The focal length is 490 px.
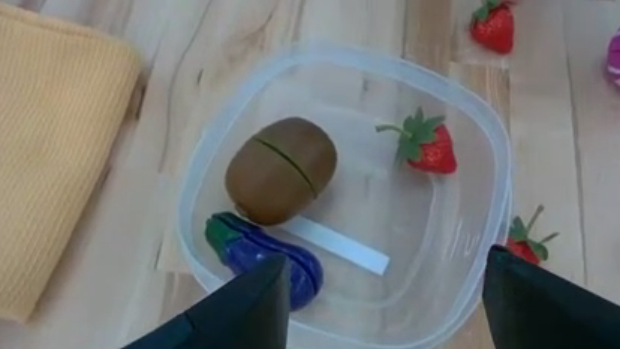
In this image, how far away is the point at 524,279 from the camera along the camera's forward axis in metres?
0.085

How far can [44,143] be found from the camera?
303 mm

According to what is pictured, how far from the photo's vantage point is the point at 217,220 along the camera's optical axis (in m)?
0.276

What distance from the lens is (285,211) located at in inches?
10.49

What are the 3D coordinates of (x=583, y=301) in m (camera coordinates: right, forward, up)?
(0.044, 0.075, -0.020)

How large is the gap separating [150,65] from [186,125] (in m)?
0.058

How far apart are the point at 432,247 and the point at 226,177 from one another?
128 millimetres

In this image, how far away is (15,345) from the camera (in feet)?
0.908

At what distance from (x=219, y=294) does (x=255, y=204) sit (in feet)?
0.592

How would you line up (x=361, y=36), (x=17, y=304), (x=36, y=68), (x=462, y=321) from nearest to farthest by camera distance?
(x=462, y=321)
(x=17, y=304)
(x=36, y=68)
(x=361, y=36)

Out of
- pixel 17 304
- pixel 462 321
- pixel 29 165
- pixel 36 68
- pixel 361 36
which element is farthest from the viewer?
pixel 361 36

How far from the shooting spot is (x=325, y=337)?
8.92 inches

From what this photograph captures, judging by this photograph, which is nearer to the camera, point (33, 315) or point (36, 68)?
point (33, 315)

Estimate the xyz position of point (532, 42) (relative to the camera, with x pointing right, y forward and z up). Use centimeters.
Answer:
(16.8, 35.7, 9.9)

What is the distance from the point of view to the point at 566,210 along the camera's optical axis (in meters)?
0.300

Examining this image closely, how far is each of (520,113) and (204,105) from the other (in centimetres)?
22.0

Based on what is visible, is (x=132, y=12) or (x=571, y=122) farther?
(x=132, y=12)

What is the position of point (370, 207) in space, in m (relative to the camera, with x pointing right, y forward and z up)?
(0.038, 0.301, -0.021)

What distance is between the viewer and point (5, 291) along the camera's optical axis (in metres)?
0.261

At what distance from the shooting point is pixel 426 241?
291 mm

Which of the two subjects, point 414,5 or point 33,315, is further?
point 414,5

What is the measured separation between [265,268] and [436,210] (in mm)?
221

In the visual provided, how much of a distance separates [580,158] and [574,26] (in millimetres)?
116
